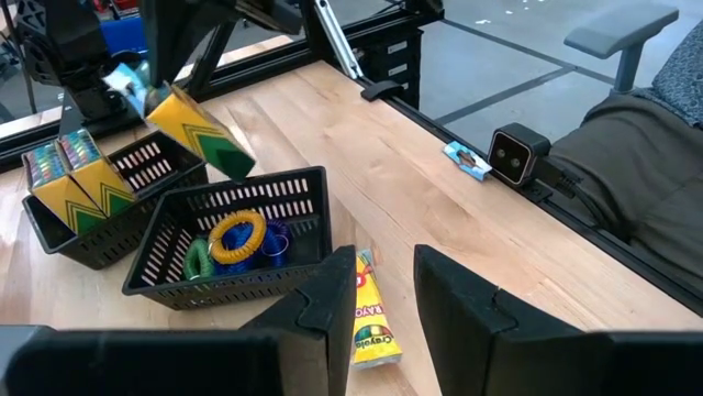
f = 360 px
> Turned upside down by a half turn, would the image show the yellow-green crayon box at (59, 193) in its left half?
no
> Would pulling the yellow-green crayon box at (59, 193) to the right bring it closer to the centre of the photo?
yes
